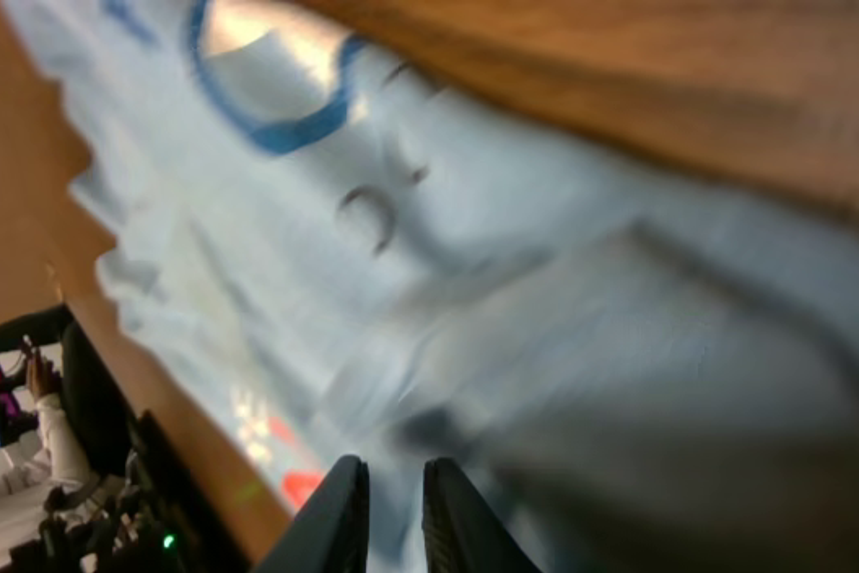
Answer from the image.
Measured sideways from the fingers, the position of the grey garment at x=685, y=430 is 4.7 centimetres to the right.
